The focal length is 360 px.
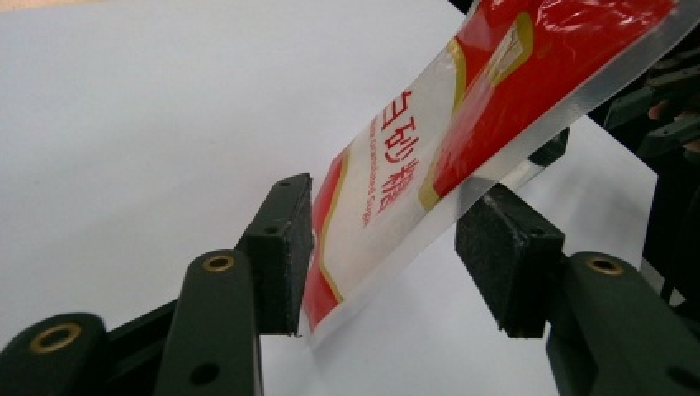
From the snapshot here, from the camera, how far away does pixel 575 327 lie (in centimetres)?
6.7

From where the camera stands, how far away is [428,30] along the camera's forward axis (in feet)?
1.627

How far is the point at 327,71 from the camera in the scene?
357 millimetres

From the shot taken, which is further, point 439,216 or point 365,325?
point 365,325

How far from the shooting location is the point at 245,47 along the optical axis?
0.329 metres

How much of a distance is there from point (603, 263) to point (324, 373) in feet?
0.550

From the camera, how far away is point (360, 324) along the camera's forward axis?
0.225 metres

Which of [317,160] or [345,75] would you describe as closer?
[317,160]

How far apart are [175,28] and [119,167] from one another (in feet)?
0.507

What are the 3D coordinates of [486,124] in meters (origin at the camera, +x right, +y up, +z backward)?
(0.031, 0.017, -0.080)

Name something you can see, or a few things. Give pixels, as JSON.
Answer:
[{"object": "pouch", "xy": [497, 75]}]

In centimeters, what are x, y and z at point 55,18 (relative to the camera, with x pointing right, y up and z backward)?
(-21.5, 13.1, -26.0)

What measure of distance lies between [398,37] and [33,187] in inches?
15.80

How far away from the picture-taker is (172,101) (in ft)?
0.857

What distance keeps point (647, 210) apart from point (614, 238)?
11.1cm

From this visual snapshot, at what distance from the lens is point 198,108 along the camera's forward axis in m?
0.268

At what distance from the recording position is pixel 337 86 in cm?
35.1

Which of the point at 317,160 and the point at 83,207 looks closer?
the point at 83,207
